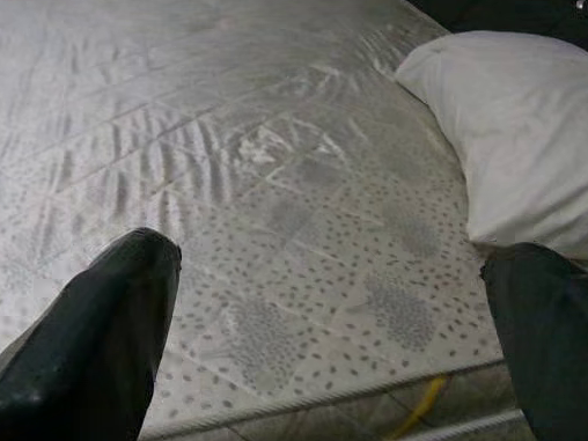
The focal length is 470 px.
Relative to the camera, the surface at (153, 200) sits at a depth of 61.2 cm.
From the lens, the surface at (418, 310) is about 51.3 cm away.
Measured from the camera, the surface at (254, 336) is 46.2 cm away.
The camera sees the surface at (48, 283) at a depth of 48.9 cm.
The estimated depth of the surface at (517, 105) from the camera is 68.3 cm.
